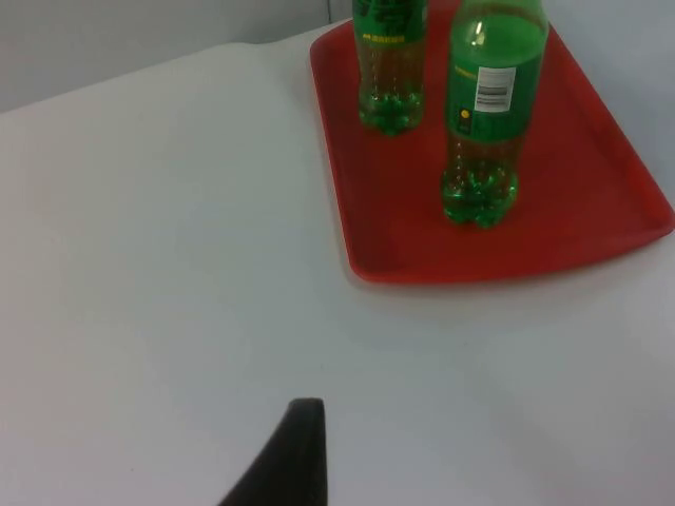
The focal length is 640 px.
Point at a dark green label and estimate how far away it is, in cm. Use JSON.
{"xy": [383, 21], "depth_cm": 51.8}
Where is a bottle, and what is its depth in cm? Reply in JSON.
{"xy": [498, 37], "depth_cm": 40.7}
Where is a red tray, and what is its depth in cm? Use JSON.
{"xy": [589, 206], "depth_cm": 53.4}
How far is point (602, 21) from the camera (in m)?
0.714
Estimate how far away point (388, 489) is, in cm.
39.9
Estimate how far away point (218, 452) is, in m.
0.423
